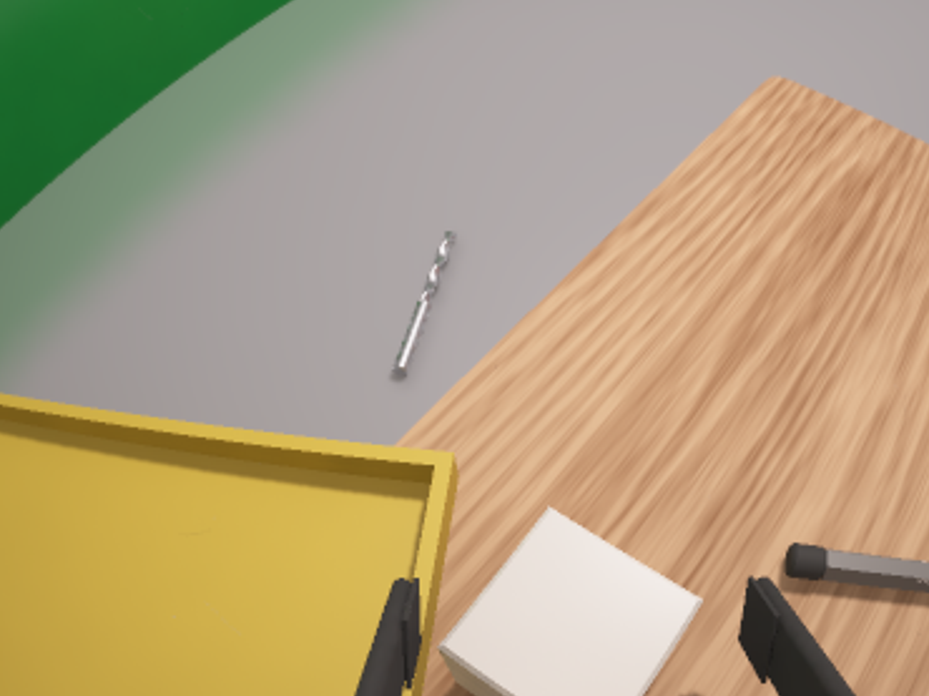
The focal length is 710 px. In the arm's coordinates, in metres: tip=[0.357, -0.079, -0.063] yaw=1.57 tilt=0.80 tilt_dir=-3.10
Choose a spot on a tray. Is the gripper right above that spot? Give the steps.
Tray: at (86, 674)
Where the gripper would land if lowered straight down: (577, 648)
Gap right in the picture: about -0.142 m
Gap up in the picture: about -0.021 m
Picture right, in the arm's axes = (cos(yaw), sin(yaw)) = (cos(1.57), sin(1.57)) = (0.001, 1.000)
Picture up, in the arm's axes = (-sin(yaw), cos(yaw)) = (-1.000, 0.001)
Move = gap right * picture right + gap up * picture up = -0.142 * (0.001, 1.000) + (-0.021) * (-1.000, 0.001) = (0.021, -0.142) m
Target = tip + move = (0.357, -0.079) + (0.021, -0.142) = (0.378, -0.221) m
Length of the move = sqrt(0.021^2 + (-0.142)^2) = 0.144 m
Lined up (within 0.02 m)? 0.144 >= 0.02, so no
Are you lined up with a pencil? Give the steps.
Pencil: at (917, 574)
Where the gripper would land if lowered straight down: (577, 648)
Gap right in the picture: about 0.099 m
Gap up in the picture: about 0.011 m
Picture right, in the arm's axes = (cos(yaw), sin(yaw)) = (cos(1.57), sin(1.57)) = (0.001, 1.000)
Picture up, in the arm's axes = (-sin(yaw), cos(yaw)) = (-1.000, 0.001)
Move = gap right * picture right + gap up * picture up = 0.099 * (0.001, 1.000) + 0.011 * (-1.000, 0.001) = (-0.011, 0.099) m
Target = tip + move = (0.357, -0.079) + (-0.011, 0.099) = (0.346, 0.020) m
Length of the move = sqrt((-0.011)^2 + 0.099^2) = 0.100 m
Lined up (within 0.02 m)? 0.100 >= 0.02, so no
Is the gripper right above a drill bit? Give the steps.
Drill bit: at (423, 310)
Where the gripper would land if lowered straight down: (577, 648)
Gap right in the picture: about -0.050 m
Gap up in the picture: about 0.115 m
Picture right, in the arm's axes = (cos(yaw), sin(yaw)) = (cos(1.57), sin(1.57)) = (0.001, 1.000)
Picture up, in the arm's axes = (-sin(yaw), cos(yaw)) = (-1.000, 0.001)
Move = gap right * picture right + gap up * picture up = -0.050 * (0.001, 1.000) + 0.115 * (-1.000, 0.001) = (-0.115, -0.050) m
Target = tip + move = (0.357, -0.079) + (-0.115, -0.050) = (0.242, -0.129) m
Length of the move = sqrt((-0.115)^2 + (-0.050)^2) = 0.125 m
Lined up (within 0.02 m)? 0.125 >= 0.02, so no
